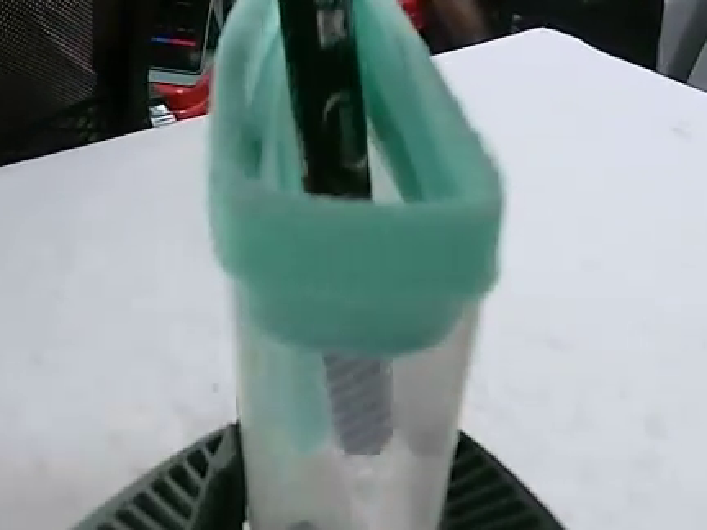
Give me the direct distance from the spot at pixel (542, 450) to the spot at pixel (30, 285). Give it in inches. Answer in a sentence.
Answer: A straight line from the spot at pixel (542, 450) to the spot at pixel (30, 285) would be 10.3 inches long.
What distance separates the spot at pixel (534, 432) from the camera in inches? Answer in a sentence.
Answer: The spot at pixel (534, 432) sits 12.3 inches from the camera.
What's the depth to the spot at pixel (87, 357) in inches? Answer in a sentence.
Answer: From the viewpoint of this photo, the spot at pixel (87, 357) is 13.1 inches away.
